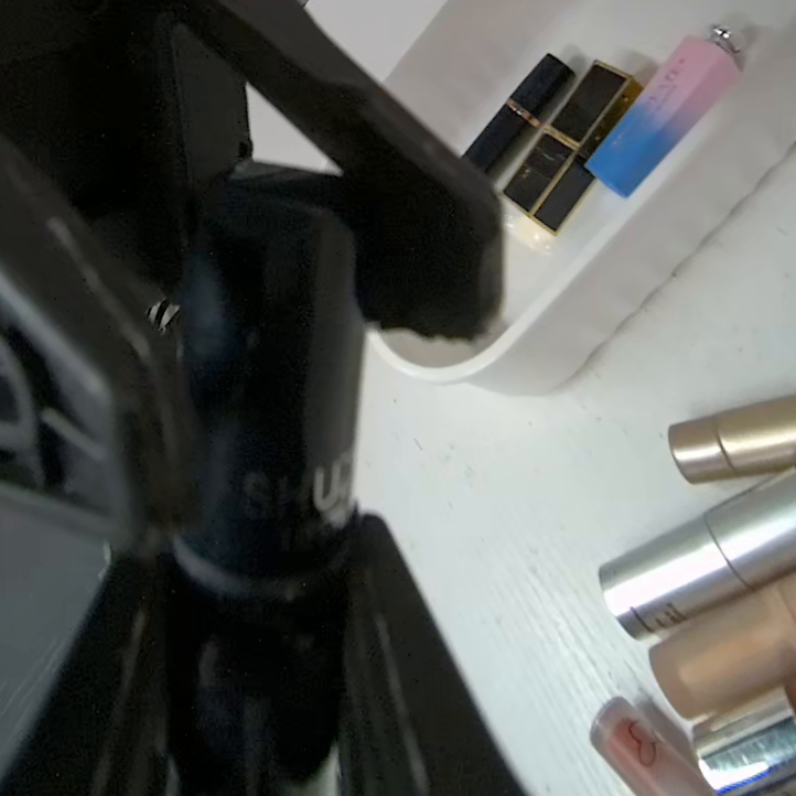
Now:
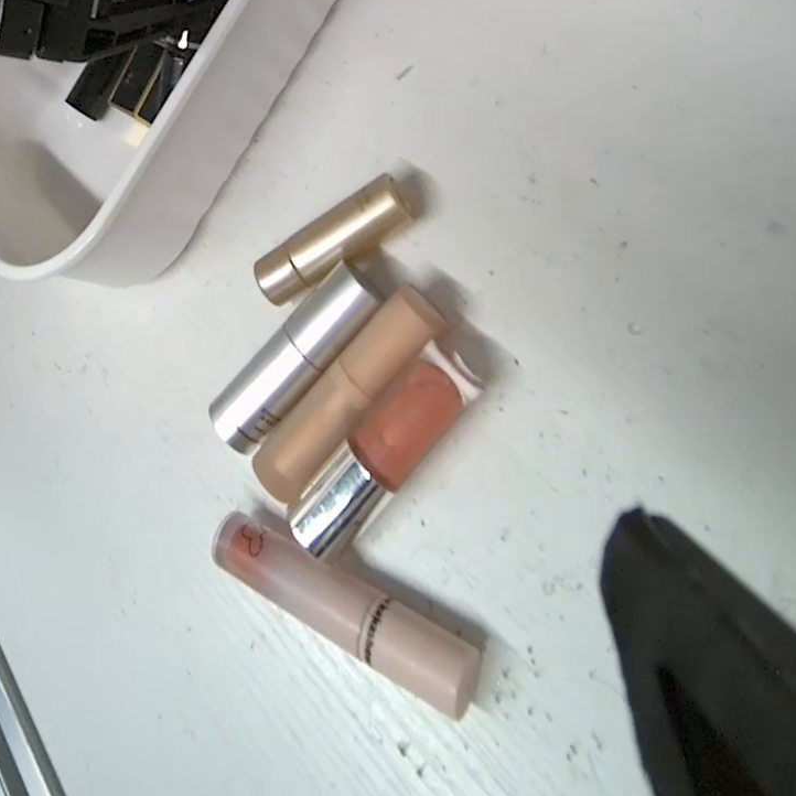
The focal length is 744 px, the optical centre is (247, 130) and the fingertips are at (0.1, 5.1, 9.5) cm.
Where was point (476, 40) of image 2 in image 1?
out of view
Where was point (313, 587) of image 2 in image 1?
out of view
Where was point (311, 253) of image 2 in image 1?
[749, 441]
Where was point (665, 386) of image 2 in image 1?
out of view
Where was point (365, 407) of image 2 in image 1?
out of view
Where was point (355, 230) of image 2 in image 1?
out of view
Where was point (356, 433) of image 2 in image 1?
out of view
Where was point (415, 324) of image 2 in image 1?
out of view
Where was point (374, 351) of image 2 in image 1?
out of view
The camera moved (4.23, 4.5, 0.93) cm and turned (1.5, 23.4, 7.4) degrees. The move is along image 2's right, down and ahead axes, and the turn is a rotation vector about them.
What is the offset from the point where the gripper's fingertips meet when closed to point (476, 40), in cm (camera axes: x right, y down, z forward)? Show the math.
Match in image 1: out of view, so can't triangulate
Depth by eye ≈ 29.6 cm
Right of the camera ≈ 9.1 cm
Down from the camera ≈ -3.3 cm
From the fingertips = (right, down, depth) − fingertips = (9.1, -3.3, 29.6) − (0.1, 5.1, 9.5) = (9.0, -8.4, 20.1) cm
If I closed now, would that point be between the fingertips? no
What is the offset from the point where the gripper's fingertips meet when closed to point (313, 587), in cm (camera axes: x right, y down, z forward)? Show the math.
Match in image 1: out of view, so can't triangulate
Depth by eye ≈ 23.6 cm
Right of the camera ≈ 2.1 cm
Down from the camera ≈ 13.5 cm
From the fingertips = (right, down, depth) − fingertips = (2.1, 13.5, 23.6) − (0.1, 5.1, 9.5) = (2.0, 8.4, 14.1) cm
If I closed now, would that point be between the fingertips? no
